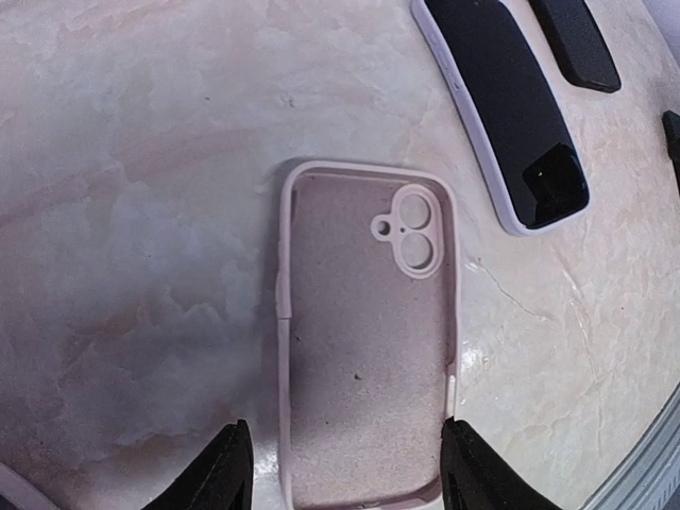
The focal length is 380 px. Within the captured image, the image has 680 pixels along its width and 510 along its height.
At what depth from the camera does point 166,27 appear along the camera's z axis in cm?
14.2

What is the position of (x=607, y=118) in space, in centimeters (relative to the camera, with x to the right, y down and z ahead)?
(20.5, -10.6, 22.5)

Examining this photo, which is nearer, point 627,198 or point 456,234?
point 456,234

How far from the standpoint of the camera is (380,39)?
0.173 meters

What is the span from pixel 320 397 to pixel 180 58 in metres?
0.160

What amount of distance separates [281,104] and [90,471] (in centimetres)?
17.8

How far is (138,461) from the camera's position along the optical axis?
120 millimetres

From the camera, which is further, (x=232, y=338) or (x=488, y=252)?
(x=488, y=252)

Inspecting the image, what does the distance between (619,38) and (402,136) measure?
316mm

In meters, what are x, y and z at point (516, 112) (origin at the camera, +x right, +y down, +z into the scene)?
(0.095, -0.078, 0.178)

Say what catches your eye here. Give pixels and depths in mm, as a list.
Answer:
- pink case (367,340): 153 mm
- white-cased phone (505,118): 175 mm
- slab (574,44): 210 mm

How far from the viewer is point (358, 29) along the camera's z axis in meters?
0.170

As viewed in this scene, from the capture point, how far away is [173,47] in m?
0.142

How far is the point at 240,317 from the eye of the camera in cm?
14.0

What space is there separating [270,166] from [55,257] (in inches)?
3.85

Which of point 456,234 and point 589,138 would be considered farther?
point 589,138

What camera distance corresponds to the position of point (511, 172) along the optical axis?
17.2 cm

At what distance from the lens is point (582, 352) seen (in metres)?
0.190
